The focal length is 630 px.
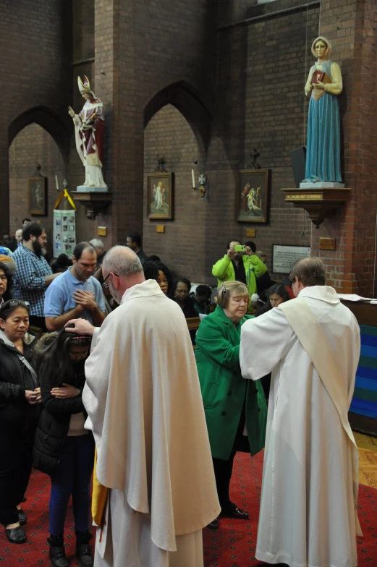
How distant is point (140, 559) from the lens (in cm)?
296

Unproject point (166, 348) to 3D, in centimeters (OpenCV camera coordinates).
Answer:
(-10, 30, 294)

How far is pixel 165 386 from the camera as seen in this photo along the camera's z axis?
9.58 feet

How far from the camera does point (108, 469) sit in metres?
2.87

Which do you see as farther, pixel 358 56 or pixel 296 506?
pixel 358 56

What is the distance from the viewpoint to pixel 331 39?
7.48 metres

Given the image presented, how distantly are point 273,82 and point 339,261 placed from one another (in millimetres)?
5170

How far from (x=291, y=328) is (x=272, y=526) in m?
1.12

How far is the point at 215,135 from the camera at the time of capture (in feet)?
41.6

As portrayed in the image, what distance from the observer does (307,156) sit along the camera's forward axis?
7.54 meters

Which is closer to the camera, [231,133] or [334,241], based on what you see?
[334,241]

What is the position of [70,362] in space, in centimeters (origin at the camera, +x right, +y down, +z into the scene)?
(-65, 43, 346)

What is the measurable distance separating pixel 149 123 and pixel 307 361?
11.6 meters

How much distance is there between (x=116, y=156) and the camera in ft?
36.7

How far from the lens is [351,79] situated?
24.0 ft

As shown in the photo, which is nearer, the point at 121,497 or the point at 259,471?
the point at 121,497

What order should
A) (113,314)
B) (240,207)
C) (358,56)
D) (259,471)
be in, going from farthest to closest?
(240,207), (358,56), (259,471), (113,314)

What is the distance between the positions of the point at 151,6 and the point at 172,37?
69 centimetres

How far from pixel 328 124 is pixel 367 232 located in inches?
54.5

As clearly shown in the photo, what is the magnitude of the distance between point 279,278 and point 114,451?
908 centimetres

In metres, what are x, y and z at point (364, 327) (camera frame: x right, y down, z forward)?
(1.71, 0.43, 6.12)

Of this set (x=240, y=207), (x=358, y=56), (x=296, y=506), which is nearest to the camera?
(x=296, y=506)

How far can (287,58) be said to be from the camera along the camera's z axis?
1127 centimetres
